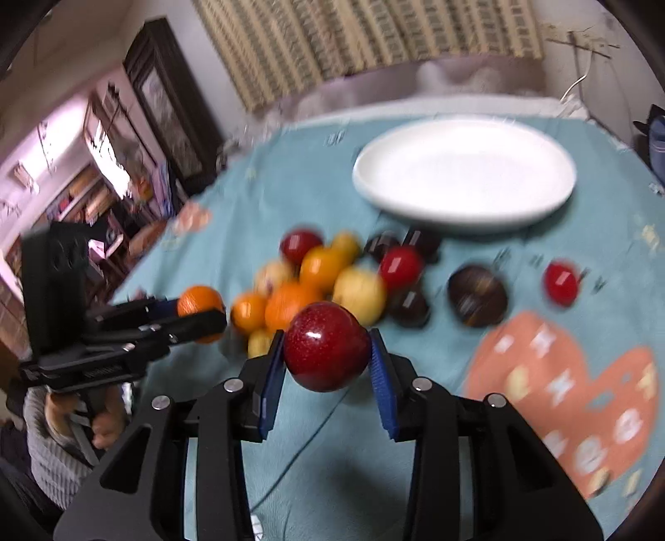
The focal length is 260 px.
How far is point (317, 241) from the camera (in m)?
0.223
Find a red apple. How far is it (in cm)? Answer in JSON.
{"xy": [327, 347], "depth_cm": 9.8}
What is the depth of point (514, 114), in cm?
31.4
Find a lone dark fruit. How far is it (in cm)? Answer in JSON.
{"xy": [477, 295], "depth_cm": 13.7}
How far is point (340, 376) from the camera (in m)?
0.102
